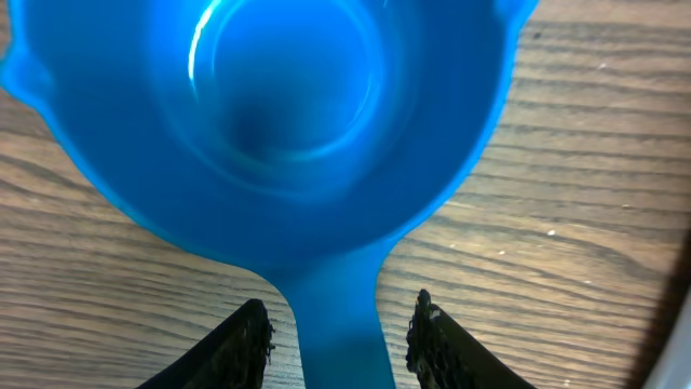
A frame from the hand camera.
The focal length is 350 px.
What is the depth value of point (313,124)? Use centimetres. 10.6
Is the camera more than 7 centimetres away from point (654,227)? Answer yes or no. Yes.
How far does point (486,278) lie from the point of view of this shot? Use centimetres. 12.6
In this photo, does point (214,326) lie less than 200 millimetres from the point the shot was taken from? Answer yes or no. Yes.
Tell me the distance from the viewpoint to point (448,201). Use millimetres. 120
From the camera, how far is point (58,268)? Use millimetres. 112
